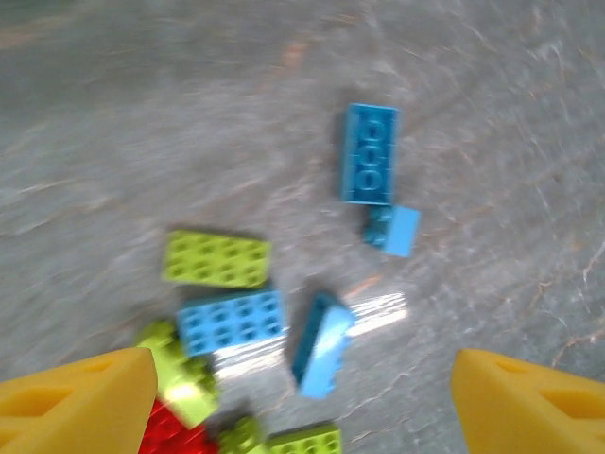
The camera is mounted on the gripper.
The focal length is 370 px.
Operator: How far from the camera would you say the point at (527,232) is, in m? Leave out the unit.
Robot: 0.306
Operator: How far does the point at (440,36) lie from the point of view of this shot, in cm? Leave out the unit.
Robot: 26.8
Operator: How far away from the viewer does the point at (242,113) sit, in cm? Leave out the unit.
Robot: 24.3
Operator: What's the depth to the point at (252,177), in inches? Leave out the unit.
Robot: 9.8
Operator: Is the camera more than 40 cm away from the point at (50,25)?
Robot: no
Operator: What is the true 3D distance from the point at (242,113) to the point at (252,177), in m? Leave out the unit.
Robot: 0.042
